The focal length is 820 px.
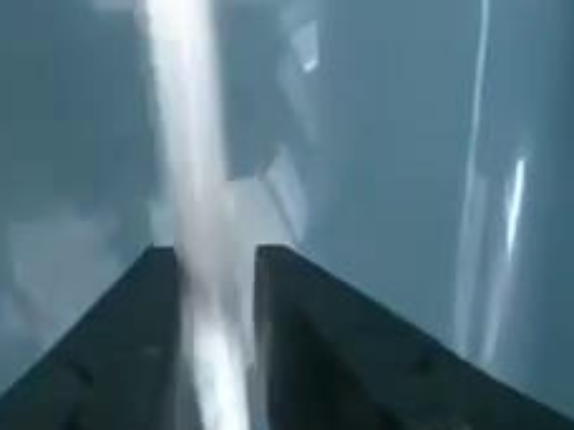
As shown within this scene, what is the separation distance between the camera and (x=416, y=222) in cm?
15.6

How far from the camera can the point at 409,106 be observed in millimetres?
148

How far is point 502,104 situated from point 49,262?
84 mm

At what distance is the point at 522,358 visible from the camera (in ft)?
0.559

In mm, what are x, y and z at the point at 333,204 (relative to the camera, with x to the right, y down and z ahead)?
(7, -2, 149)

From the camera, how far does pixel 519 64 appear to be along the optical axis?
150 millimetres

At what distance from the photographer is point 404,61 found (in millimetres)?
145

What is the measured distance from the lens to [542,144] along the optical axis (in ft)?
0.510

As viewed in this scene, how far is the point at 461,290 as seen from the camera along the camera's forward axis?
0.541 feet

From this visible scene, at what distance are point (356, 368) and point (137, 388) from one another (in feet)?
0.062

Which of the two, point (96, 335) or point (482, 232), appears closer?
point (96, 335)

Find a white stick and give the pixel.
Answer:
[172,56]

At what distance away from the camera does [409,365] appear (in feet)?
0.246

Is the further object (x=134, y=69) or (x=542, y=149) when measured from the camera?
(x=542, y=149)

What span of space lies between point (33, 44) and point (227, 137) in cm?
3.6

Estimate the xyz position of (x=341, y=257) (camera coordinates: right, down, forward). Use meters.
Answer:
(0.009, 0.007, 0.153)

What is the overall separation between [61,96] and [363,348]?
71 millimetres
